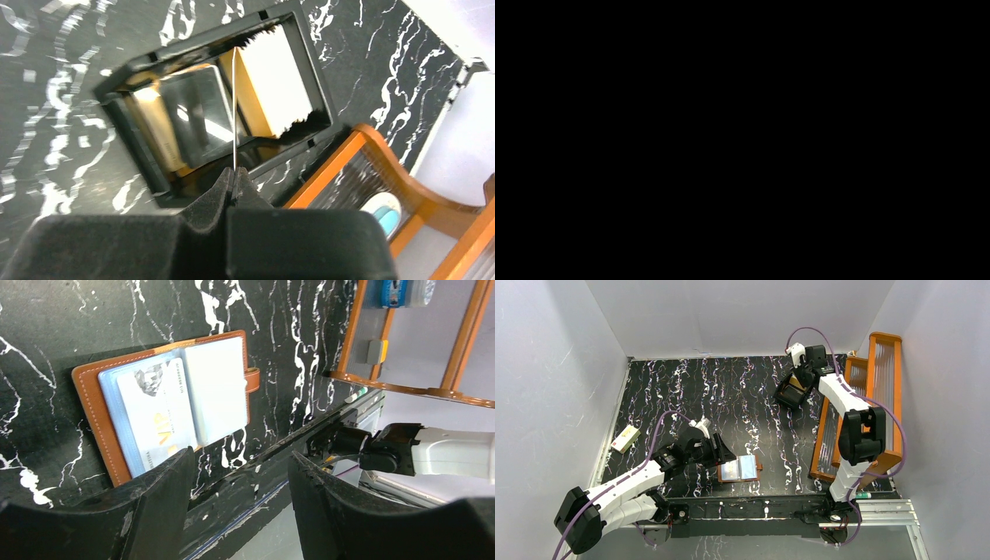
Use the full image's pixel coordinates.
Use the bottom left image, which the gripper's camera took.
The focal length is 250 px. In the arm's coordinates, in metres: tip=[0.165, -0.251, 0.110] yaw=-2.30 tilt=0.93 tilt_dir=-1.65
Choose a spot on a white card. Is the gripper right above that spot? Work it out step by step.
White card: pixel (158, 420)
Where the gripper would land: (165, 419)
Error right in the image ~ -0.006 m
Error up in the image ~ 0.001 m
Image right, in the arm's axes = (cos(yaw), sin(yaw)) = (cos(-2.30), sin(-2.30)) = (-0.666, -0.746)
Image up, in the arm's axes = (-sin(yaw), cos(yaw)) = (0.746, -0.666)
Move = error right * image right + error up * image up = -0.006 * (-0.666, -0.746) + 0.001 * (0.746, -0.666) = (0.005, 0.004) m
Target = tip + move = (0.165, -0.251) + (0.005, 0.004) = (0.170, -0.247) m
Length of the move = sqrt(0.005**2 + 0.004**2) = 0.006 m
Lined up (within 0.02 m)? 0.006 < 0.02, so yes
